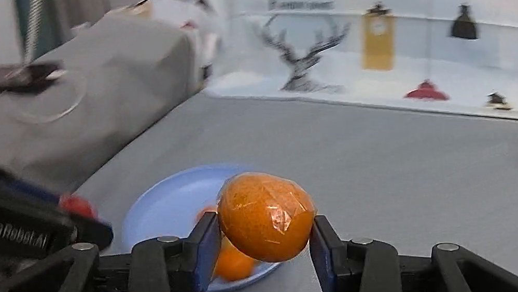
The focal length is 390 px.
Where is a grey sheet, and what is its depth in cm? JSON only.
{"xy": [413, 181], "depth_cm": 47.7}
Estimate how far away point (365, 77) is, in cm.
72.5
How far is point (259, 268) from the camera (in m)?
0.37
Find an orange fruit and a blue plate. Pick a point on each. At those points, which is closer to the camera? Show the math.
Orange fruit: pixel (265, 214), depth ≈ 13.0 cm
Blue plate: pixel (170, 204), depth ≈ 46.1 cm
Comparison: 13.0 < 46.1
Answer: orange fruit
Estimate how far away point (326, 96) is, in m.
0.70
